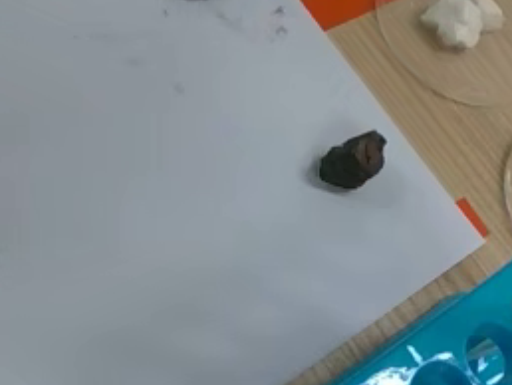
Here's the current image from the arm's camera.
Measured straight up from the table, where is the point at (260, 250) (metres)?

0.000 meters

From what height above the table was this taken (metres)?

0.272 meters

